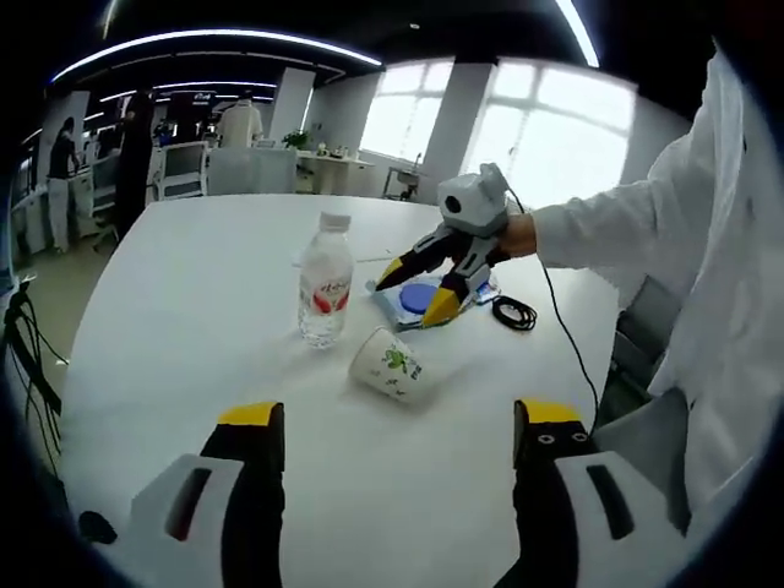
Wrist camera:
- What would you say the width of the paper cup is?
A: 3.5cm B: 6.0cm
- B
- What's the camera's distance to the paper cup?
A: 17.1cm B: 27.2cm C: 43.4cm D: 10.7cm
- B
